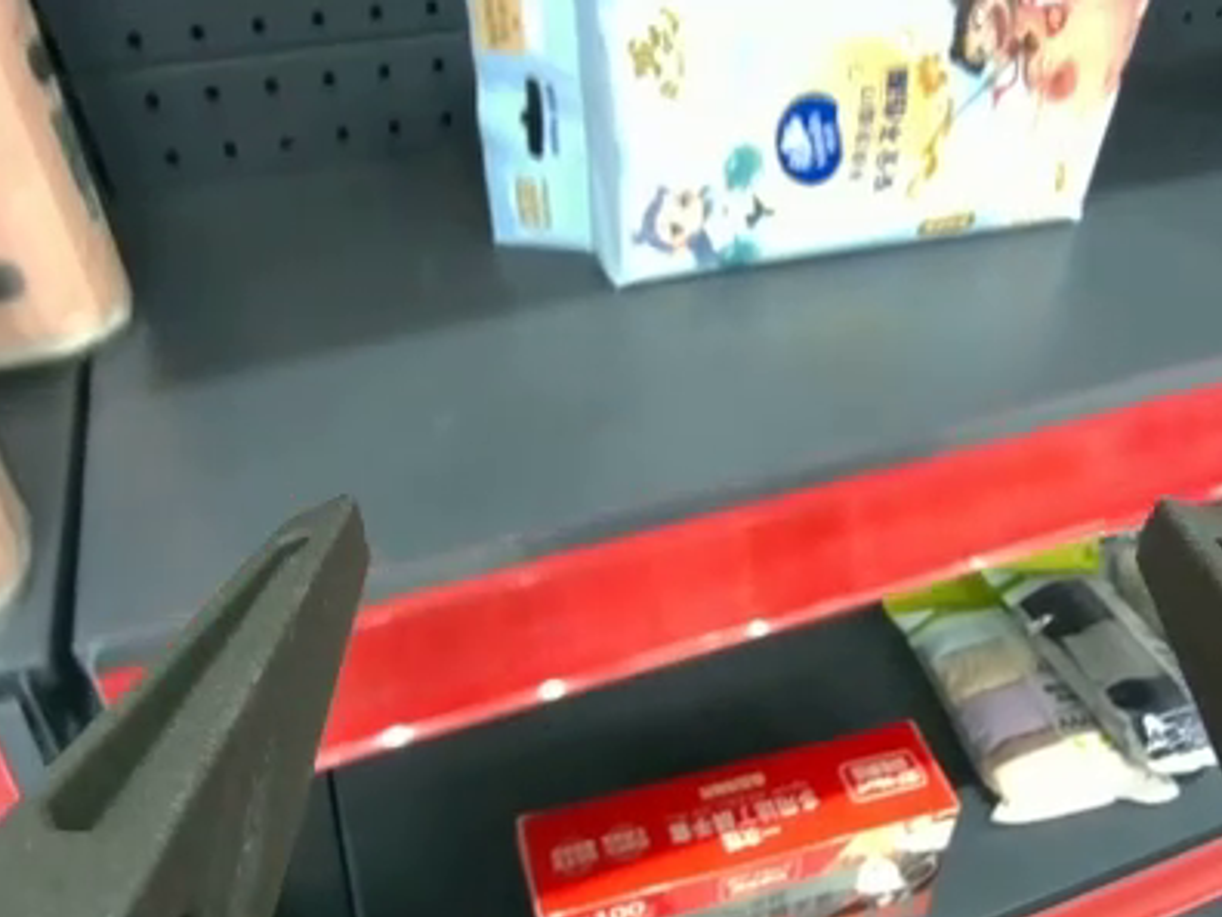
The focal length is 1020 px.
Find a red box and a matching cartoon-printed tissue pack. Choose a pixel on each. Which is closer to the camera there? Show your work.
Red box: pixel (717, 869), depth ≈ 53.6 cm
Matching cartoon-printed tissue pack: pixel (717, 137), depth ≈ 35.5 cm
Compare the depths: 35.5 < 53.6
Closer: matching cartoon-printed tissue pack
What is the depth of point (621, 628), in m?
0.294
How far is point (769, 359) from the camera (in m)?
0.350
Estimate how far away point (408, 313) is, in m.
0.381
